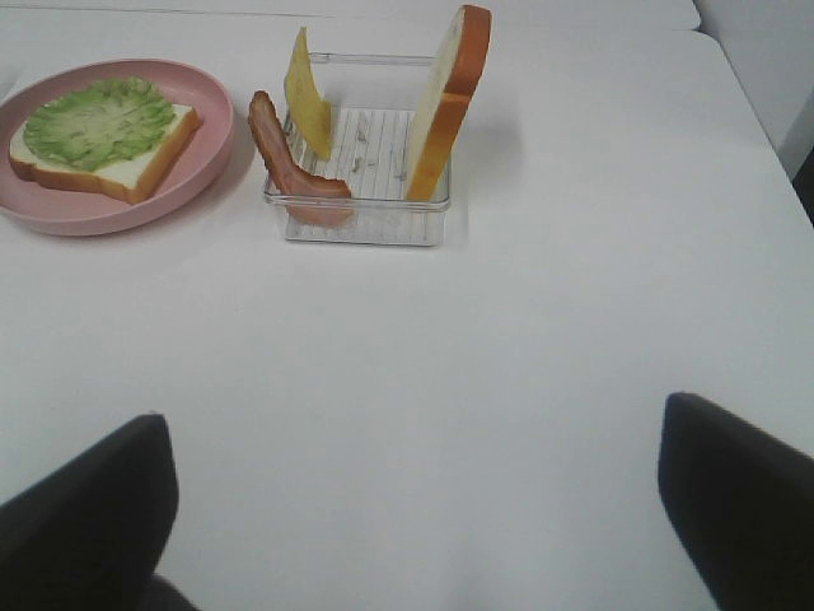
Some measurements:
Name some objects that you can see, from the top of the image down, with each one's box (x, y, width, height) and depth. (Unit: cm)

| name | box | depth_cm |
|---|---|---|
| bread slice | [406, 5, 85, 195] | 41.7 |
| yellow cheese slice | [285, 27, 47, 132] | 53.8 |
| pink plate | [0, 60, 234, 175] | 49.5 |
| bacon strip | [248, 90, 106, 137] | 44.7 |
| bread slice | [9, 104, 191, 100] | 48.9 |

